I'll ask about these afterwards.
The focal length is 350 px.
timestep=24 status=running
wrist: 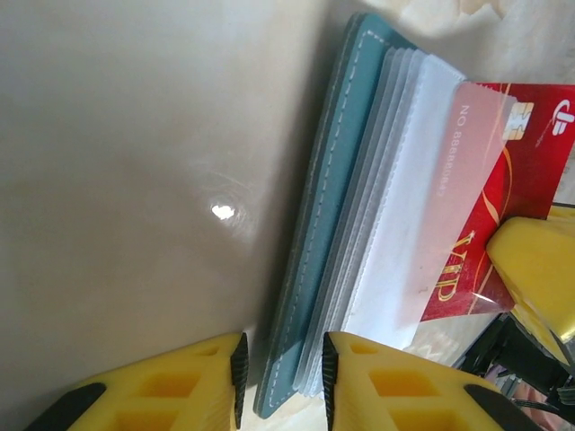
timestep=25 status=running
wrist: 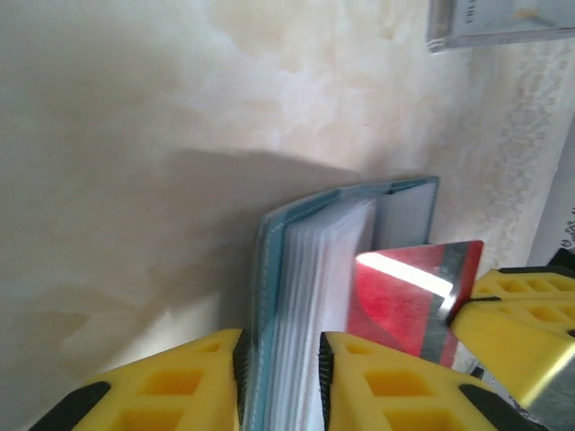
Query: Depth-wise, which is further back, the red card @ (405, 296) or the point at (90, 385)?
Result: The red card @ (405, 296)
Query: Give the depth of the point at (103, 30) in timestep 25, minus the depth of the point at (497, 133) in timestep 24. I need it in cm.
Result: -3 cm
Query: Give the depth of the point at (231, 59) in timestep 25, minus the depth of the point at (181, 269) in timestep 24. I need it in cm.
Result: 2 cm
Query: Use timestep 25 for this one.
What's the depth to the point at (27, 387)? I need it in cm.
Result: 8 cm
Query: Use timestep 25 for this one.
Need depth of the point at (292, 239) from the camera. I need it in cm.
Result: 10 cm
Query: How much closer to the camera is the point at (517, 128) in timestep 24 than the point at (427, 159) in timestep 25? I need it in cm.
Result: 9 cm
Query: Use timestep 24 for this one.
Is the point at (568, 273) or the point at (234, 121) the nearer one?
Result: The point at (234, 121)
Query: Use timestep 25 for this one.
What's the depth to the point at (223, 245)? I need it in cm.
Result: 11 cm
